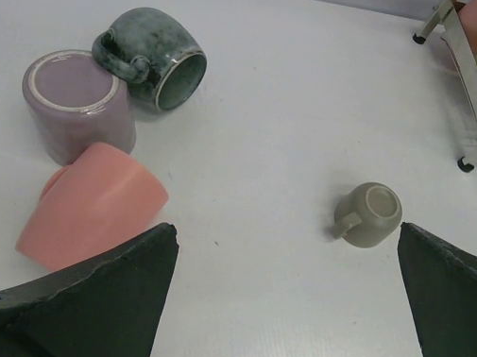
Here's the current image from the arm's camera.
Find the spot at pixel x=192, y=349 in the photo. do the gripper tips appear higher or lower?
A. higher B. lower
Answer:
A. higher
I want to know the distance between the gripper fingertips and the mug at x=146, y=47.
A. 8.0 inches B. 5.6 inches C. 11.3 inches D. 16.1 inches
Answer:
C. 11.3 inches
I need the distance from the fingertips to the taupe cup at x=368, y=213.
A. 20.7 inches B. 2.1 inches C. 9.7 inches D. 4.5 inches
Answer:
C. 9.7 inches
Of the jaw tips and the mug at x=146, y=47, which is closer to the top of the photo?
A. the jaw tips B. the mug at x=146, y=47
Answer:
B. the mug at x=146, y=47
